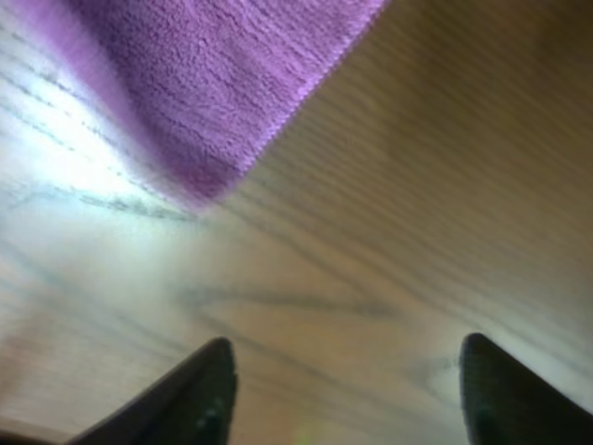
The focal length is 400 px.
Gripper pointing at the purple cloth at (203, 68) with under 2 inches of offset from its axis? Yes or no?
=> No
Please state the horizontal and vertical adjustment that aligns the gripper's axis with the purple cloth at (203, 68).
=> Left 5.2 centimeters / up 6.1 centimeters
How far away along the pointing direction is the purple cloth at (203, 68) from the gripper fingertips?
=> 8.7 centimeters
